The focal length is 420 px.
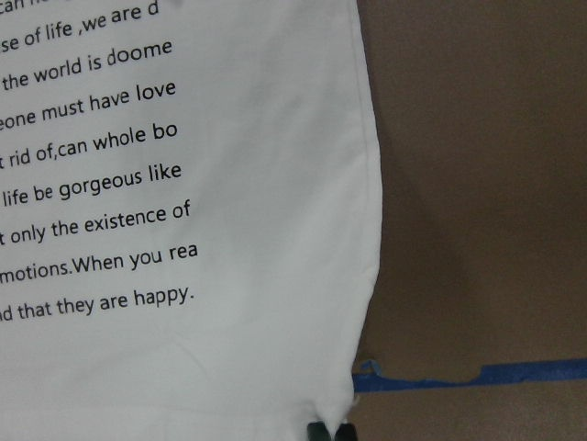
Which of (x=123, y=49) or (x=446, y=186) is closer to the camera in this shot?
(x=446, y=186)

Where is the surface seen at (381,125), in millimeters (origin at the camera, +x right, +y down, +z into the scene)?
(44, -48, 217)

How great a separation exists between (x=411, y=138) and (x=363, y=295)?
0.083 meters

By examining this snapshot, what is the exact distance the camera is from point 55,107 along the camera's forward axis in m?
0.244

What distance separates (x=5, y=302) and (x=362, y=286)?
0.695 ft

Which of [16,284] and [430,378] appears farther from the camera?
[16,284]

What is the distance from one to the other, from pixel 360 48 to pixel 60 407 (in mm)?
265

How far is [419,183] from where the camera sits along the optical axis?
215 mm

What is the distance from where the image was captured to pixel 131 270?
0.785ft

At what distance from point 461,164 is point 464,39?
0.062m

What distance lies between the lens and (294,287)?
0.224 metres

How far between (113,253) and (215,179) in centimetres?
7.4

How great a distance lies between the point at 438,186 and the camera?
0.214 m

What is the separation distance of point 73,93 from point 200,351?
6.41 inches

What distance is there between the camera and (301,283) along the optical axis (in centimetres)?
22.3

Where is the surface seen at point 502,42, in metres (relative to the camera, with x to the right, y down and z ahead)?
(0.102, -0.087, 0.208)

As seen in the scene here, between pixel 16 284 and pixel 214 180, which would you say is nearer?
pixel 214 180

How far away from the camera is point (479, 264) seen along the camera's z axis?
212 mm

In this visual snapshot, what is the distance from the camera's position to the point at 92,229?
0.242 m

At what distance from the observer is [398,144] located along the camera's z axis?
0.216 metres

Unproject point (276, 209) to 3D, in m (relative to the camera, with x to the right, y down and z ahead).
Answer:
(-0.010, -0.005, 0.225)
